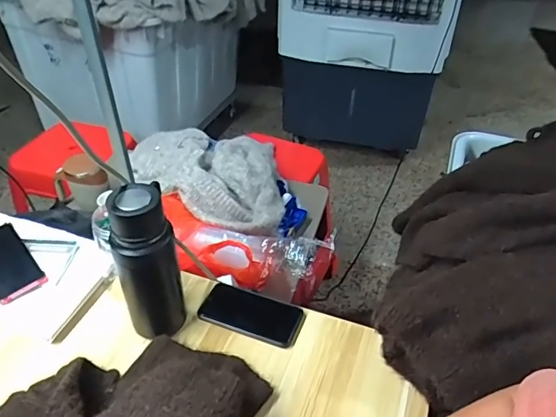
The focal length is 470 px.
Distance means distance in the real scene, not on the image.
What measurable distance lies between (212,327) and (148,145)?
64.8cm

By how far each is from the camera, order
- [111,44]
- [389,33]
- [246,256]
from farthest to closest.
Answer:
[389,33] > [111,44] > [246,256]

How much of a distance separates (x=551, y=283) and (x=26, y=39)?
182.8cm

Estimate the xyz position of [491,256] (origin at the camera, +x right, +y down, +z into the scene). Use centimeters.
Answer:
(31.6, 7.1, 68.6)

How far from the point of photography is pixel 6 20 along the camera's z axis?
1.711m

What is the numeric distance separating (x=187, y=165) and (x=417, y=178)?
1.329m

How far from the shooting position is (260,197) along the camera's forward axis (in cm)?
101.7

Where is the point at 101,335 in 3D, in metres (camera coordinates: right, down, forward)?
(-0.264, 0.190, 0.710)

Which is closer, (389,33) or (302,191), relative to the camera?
(302,191)

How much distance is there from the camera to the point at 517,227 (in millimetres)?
692

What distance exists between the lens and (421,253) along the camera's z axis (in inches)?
30.10

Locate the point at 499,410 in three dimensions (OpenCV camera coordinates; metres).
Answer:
(0.178, 0.162, 0.372)

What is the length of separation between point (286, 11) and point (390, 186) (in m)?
0.866

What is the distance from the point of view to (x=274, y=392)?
64.4 centimetres

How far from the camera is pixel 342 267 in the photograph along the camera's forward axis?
67.80 inches

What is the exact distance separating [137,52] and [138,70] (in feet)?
0.240

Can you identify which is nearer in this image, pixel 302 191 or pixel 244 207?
pixel 244 207

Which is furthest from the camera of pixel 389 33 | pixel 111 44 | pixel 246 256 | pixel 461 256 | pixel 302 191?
pixel 389 33

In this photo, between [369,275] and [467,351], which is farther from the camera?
[369,275]

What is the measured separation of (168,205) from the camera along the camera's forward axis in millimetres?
989

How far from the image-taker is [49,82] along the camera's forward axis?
1.821m

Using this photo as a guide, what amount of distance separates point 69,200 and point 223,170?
0.417 metres

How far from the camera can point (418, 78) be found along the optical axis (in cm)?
217.6
